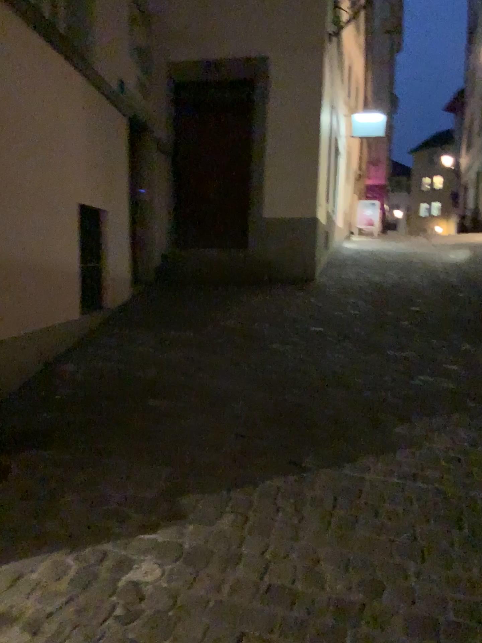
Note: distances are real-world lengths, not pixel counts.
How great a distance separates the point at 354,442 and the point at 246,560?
102 centimetres

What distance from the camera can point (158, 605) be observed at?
165 cm

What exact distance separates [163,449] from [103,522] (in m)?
0.60

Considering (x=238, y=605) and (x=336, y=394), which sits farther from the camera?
(x=336, y=394)

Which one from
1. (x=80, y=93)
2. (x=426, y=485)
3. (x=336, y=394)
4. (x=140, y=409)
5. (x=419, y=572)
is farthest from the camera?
(x=80, y=93)

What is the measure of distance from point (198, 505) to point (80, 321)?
2.99m

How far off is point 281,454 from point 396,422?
0.75 meters

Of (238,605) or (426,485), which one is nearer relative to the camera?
(238,605)

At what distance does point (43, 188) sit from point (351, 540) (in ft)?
10.3

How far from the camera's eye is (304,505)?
215cm

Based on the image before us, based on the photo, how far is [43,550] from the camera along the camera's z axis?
6.16ft

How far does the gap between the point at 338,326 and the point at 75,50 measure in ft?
10.6

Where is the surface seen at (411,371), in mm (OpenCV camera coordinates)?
(1190, 397, 3672)

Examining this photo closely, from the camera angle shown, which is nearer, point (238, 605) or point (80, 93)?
point (238, 605)

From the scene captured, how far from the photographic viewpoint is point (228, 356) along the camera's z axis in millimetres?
3971

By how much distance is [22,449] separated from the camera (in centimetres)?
259

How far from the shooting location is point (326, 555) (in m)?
1.87

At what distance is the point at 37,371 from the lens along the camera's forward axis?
11.8 ft

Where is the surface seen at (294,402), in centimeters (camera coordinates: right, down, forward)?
(32, 52, 317)

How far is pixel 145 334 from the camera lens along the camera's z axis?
4492 millimetres

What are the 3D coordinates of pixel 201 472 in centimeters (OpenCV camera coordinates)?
(-18, 71, 239)

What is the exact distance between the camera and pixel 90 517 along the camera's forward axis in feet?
6.77

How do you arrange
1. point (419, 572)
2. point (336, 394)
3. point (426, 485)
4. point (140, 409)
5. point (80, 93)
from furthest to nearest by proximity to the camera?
point (80, 93), point (336, 394), point (140, 409), point (426, 485), point (419, 572)
